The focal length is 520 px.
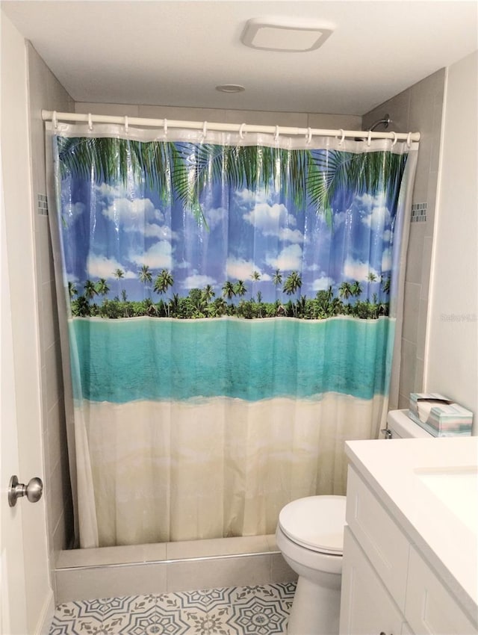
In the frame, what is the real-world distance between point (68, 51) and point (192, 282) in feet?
3.24

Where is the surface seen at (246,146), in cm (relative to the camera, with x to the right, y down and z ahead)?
(3, -72, 219)

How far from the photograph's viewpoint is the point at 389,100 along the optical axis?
2.49 meters

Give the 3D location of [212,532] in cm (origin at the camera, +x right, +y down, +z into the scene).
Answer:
(-13, 102, 247)

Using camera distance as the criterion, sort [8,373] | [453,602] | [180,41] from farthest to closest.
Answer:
[180,41] > [8,373] > [453,602]

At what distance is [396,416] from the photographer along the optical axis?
82.6 inches

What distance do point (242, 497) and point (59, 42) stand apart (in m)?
2.03

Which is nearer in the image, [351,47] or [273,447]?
[351,47]

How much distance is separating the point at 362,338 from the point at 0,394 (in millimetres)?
1631

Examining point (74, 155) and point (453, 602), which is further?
point (74, 155)

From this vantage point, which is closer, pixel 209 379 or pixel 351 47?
pixel 351 47

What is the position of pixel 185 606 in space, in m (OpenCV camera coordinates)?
(-0.23, 1.22, 2.21)

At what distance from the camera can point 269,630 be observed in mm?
2084

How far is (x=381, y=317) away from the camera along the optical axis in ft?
7.84

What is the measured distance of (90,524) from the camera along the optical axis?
2326mm

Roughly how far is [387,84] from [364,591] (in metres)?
1.96

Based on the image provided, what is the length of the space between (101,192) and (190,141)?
42cm

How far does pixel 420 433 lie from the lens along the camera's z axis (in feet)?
6.28

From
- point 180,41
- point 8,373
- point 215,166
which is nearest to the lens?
point 8,373

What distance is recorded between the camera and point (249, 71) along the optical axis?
2080mm

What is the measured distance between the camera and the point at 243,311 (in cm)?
230

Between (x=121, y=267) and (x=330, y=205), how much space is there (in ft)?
3.11

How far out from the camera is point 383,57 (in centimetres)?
191
